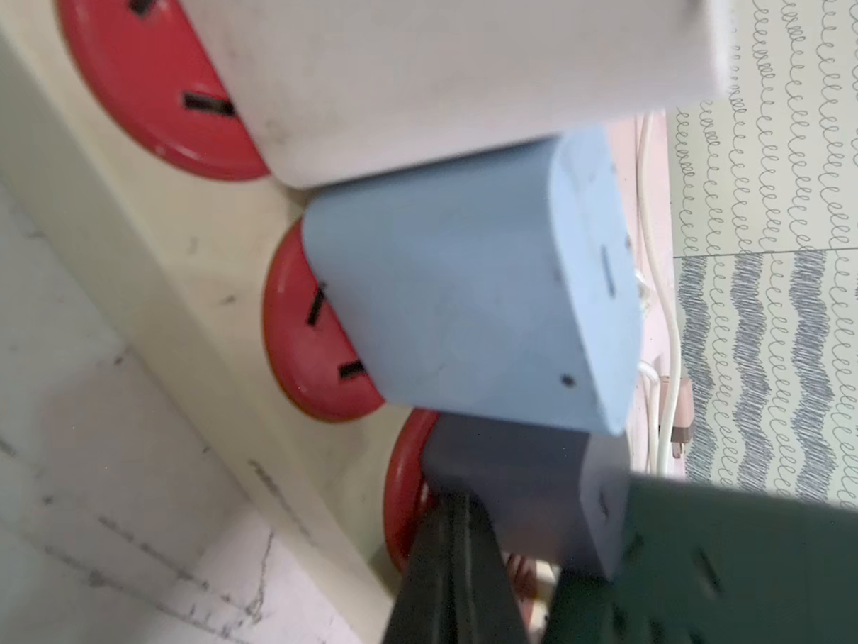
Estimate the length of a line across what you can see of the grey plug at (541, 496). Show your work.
True size ≈ 3.9 cm
Edge pixels: (427, 479), (625, 509)
Size in pixels = √((625 − 427)² + (509 − 479)²) = 200 px
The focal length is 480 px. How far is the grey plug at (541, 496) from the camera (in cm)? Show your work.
Distance = focal length × true size / size in pixels = 480 × 3.9 / 200 = 9.4 cm
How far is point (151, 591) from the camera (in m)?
0.084
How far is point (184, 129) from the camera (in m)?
0.063
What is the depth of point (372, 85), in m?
0.059
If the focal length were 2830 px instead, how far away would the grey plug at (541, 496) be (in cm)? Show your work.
Distance = focal length × true size / size in pixels = 2830 × 3.9 / 200 = 55.2 cm
